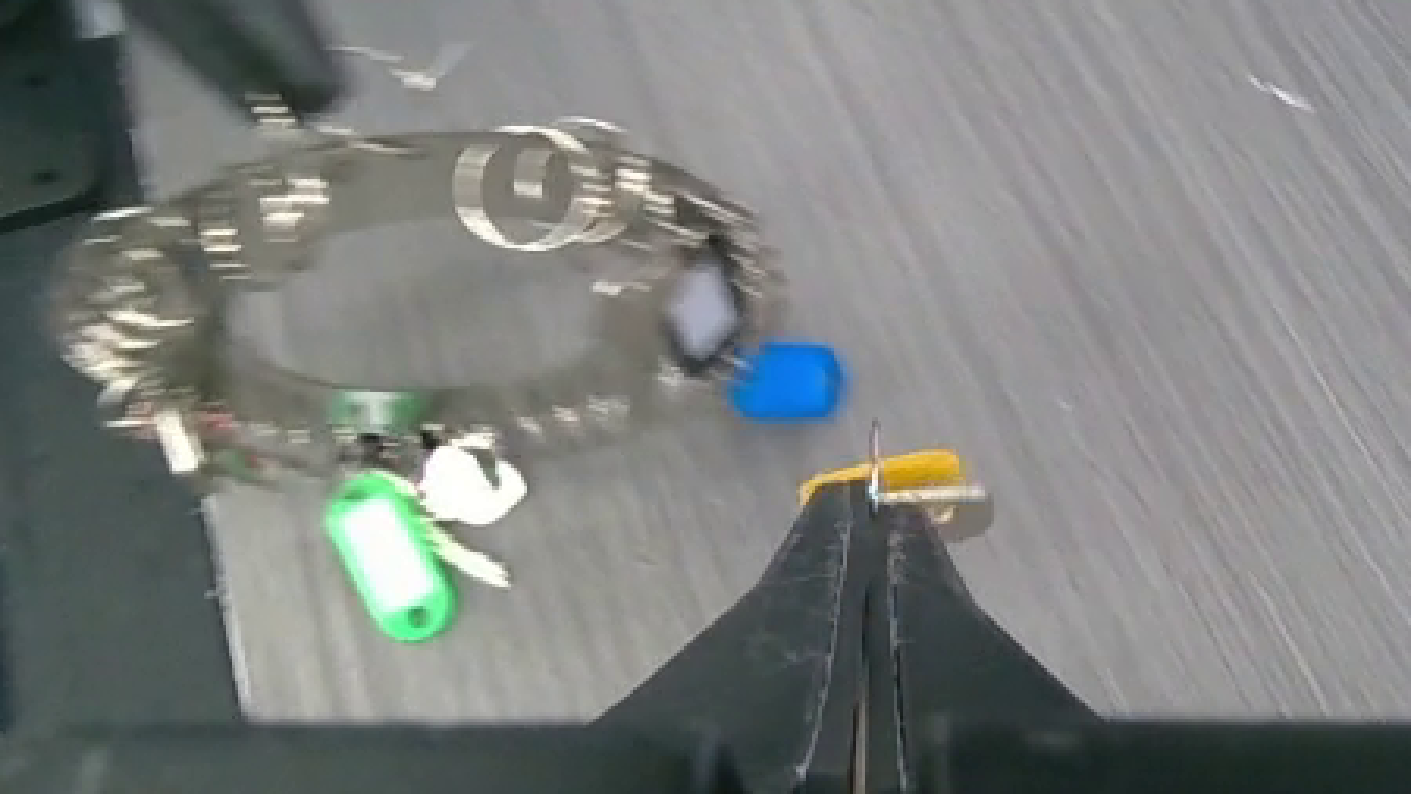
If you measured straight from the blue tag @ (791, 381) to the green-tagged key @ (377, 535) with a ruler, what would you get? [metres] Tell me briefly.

It comes to 0.124 m.

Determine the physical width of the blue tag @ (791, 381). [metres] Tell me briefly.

0.031 m or so.

